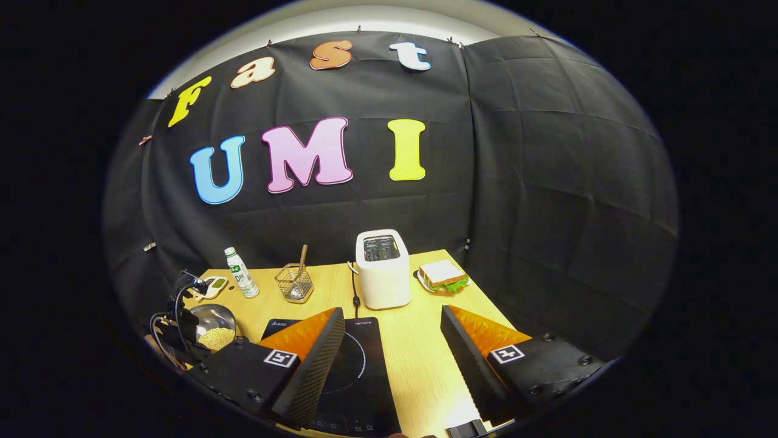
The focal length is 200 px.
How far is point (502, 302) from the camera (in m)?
0.809
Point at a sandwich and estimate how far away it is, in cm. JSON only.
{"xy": [441, 275], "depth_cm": 51.6}
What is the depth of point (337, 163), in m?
0.751
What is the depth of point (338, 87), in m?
0.636
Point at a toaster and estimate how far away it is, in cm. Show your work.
Position in the image: (382, 253)
Endpoints: (358, 272), (409, 265)
Size in the image = sqrt((409 - 358)**2 + (272 - 265)**2) = 51 px
Physical size ~ 11.8 cm
Depth = focal length * physical size / size in the image = 200 * 11.8 / 51 = 46.3 cm
